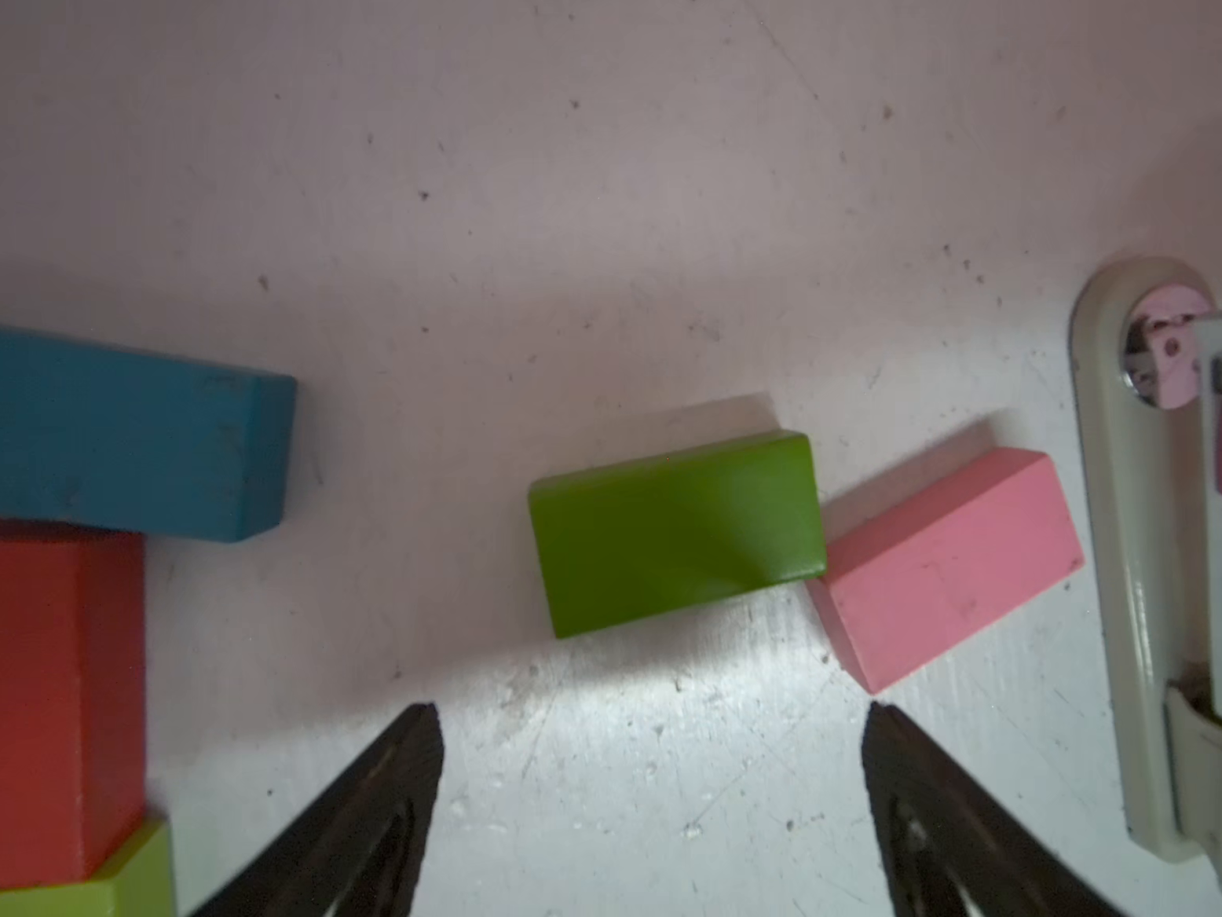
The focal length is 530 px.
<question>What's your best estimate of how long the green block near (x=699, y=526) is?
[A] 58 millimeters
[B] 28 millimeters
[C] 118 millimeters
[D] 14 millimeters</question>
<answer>A</answer>
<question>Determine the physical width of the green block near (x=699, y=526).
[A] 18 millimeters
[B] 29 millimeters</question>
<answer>B</answer>
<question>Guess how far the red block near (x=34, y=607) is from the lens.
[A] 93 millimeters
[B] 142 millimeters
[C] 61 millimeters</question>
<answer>A</answer>
